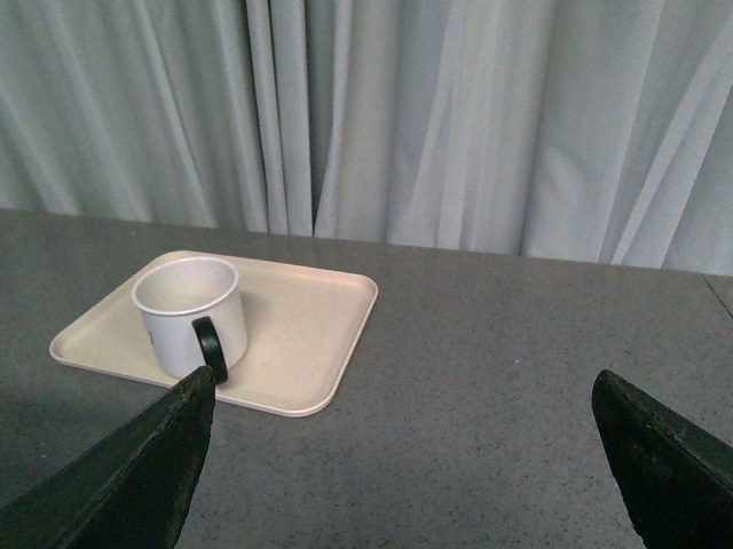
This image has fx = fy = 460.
Q1. Give me the range from the camera to the plate at column 309, row 331. Roughly is fine.
A1. 20 inches

Q2. Of the point at column 383, row 257 and the mug at column 189, row 313, which one is farther from the camera?
A2. The point at column 383, row 257

Q3. Guess how far the point at column 247, row 368 is from the lens. Roughly is fine.
A3. 18 inches

Q4. How far back from the lens is the point at column 385, row 279? Roughly is fine.
A4. 23 inches

Q5. In this picture, how far from the camera is the point at column 69, row 230? Roughly is fine.
A5. 29 inches

Q6. Ranking the point at column 632, row 516 and the point at column 241, row 144 by distance from the camera, which comes out farther?
A6. The point at column 241, row 144

